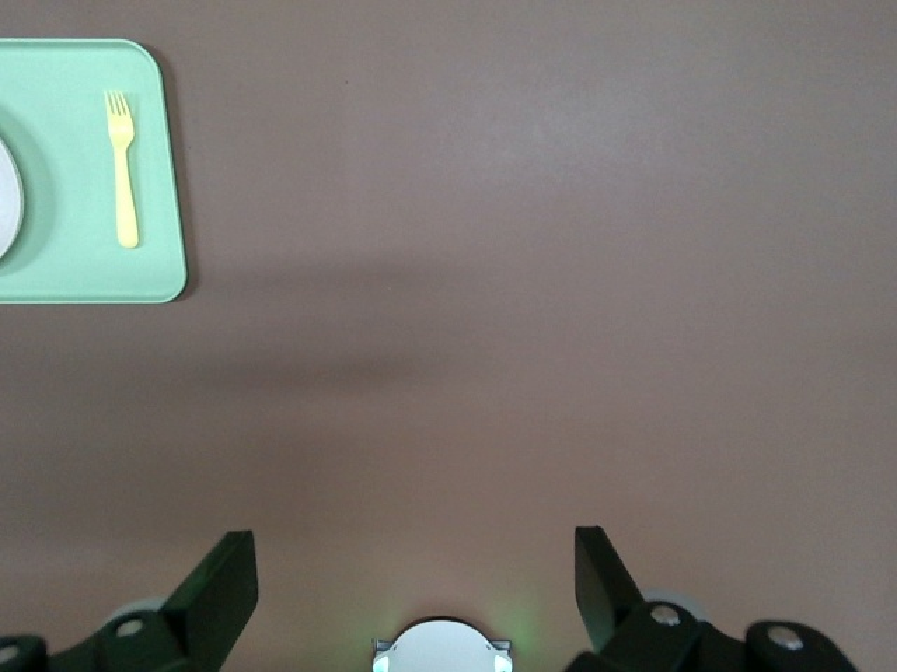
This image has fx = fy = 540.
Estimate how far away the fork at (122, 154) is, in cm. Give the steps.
True size ≈ 15.7 cm
Edge pixels: (117, 92), (131, 246)
Apparent size = √((131 − 117)² + (246 − 92)²) = 155 px
Depth = focal length × true size / apparent size = 540 × 15.7 / 155 = 54.7 cm
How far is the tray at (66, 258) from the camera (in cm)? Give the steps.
True size ≈ 27.1 cm
Edge pixels: (93, 39), (93, 301)
Apparent size = 301 − 39 = 262 px
Depth = focal length × true size / apparent size = 540 × 27.1 / 262 = 55.9 cm
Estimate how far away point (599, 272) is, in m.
0.59
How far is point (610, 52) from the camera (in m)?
0.53
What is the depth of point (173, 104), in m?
0.55
